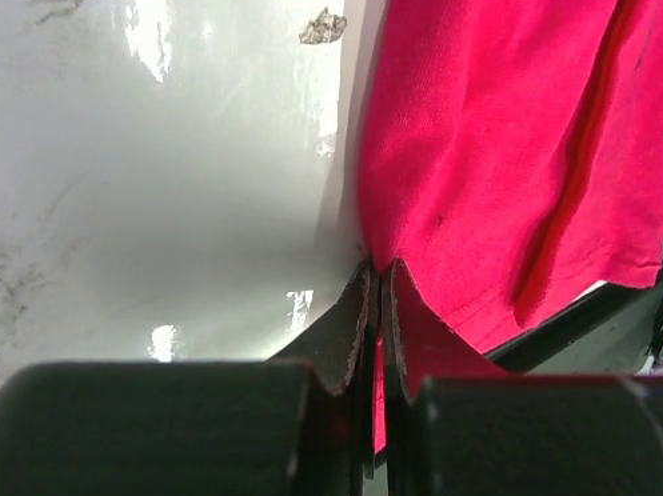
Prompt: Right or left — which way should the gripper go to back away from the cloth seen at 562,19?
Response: Left

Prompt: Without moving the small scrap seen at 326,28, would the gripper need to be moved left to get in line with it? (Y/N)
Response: Y

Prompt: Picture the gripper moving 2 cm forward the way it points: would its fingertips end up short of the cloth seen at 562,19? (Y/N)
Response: Y

